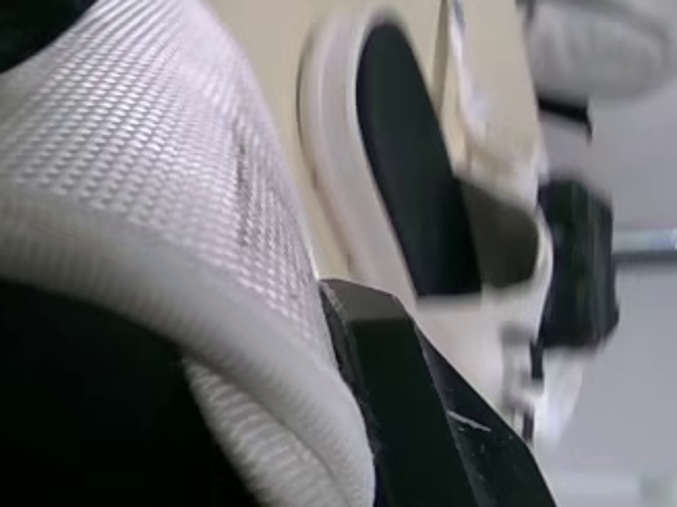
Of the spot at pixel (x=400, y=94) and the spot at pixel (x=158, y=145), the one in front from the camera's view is the spot at pixel (x=158, y=145).
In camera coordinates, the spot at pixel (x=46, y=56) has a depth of 62 mm.
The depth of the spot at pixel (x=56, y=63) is 62 mm.
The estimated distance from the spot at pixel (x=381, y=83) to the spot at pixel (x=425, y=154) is 50 mm.
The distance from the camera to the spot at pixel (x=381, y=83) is 312 mm.
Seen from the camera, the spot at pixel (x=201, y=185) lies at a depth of 62 mm.
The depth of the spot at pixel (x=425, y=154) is 352 mm.
